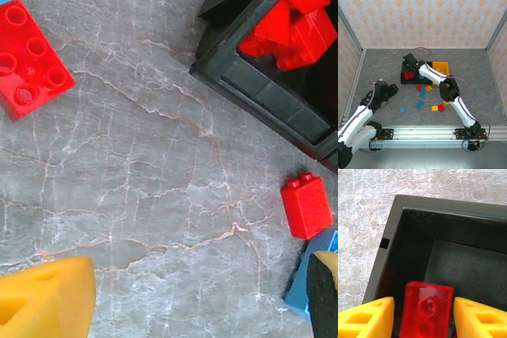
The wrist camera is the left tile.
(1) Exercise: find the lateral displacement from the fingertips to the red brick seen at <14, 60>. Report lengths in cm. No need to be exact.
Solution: Just about 8 cm to the left.
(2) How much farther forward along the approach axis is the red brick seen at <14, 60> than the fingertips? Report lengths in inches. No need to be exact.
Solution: That'd be 4 in.
